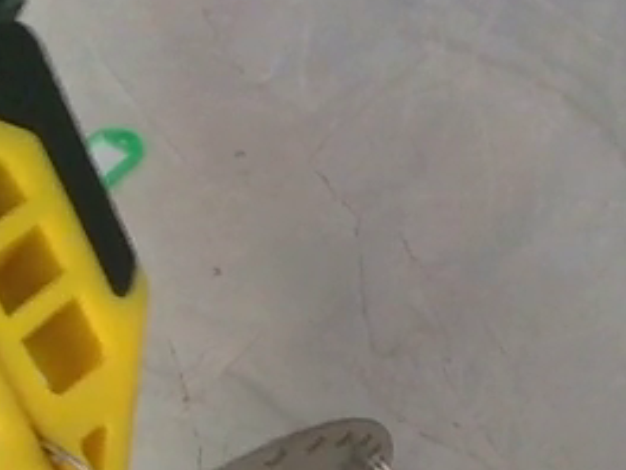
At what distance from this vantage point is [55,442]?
4.60 inches

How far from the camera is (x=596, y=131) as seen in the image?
0.410 metres

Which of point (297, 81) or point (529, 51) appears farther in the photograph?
point (529, 51)

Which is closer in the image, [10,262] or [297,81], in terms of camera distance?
[10,262]

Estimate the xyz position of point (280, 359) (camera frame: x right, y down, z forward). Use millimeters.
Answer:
(-11, 43, 318)

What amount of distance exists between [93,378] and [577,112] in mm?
333

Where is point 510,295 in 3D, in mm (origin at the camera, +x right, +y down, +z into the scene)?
(70, 23, 348)

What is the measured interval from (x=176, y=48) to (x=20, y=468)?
0.323m

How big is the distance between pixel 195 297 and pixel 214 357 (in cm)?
2.6

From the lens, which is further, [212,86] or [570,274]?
[212,86]

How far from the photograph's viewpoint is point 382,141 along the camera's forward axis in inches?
15.44

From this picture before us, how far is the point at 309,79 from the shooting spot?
0.412 m

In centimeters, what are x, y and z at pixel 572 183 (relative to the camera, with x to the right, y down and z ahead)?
(10.1, -1.9, 38.9)

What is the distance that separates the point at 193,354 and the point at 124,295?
19.3 centimetres

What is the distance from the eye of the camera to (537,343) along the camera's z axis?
336 millimetres

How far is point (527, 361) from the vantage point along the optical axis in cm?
33.1

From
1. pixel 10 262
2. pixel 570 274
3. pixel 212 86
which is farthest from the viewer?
pixel 212 86

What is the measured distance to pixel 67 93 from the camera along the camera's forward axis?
15.39 inches

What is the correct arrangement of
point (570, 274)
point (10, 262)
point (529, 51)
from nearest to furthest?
point (10, 262)
point (570, 274)
point (529, 51)

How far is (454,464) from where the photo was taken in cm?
30.1

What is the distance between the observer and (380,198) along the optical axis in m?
0.372

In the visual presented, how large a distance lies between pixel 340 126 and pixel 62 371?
28.1 centimetres
